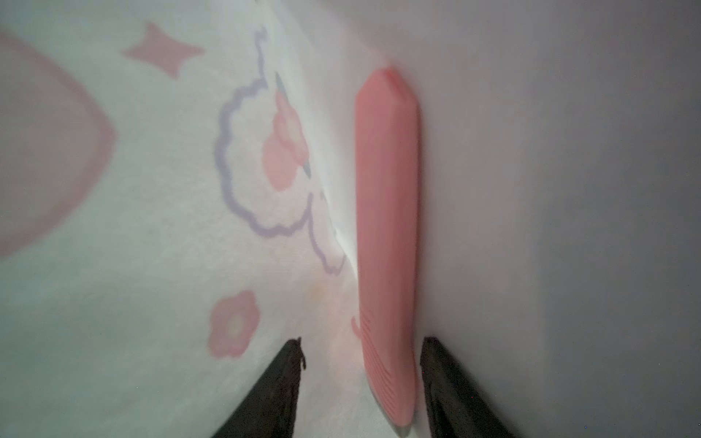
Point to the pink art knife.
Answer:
[387,208]

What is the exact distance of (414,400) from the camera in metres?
0.105

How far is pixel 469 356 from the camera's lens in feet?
0.244

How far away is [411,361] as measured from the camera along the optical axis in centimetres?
10.0

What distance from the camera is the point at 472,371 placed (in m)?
0.075

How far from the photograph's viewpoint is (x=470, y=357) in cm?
7.4

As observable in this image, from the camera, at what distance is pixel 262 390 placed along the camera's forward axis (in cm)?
6.8

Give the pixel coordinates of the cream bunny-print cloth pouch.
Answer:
(113, 265)
